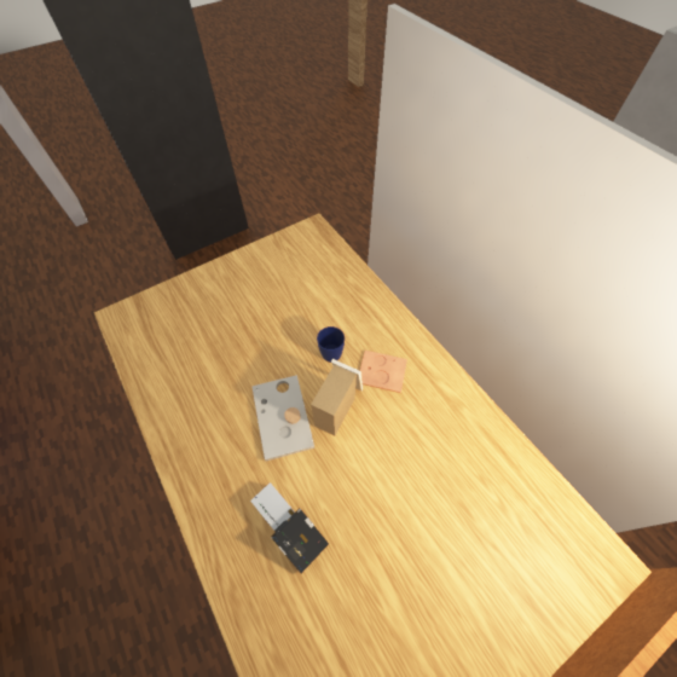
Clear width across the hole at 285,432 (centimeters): 3.0
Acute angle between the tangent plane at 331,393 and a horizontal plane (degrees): 0
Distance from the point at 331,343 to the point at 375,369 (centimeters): 14.0
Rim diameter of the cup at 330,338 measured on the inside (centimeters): 6.9
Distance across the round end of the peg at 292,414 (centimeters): 3.7
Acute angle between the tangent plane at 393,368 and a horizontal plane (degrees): 1
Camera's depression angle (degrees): 58
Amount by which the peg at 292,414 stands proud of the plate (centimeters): 1.5
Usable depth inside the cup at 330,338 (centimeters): 7.6
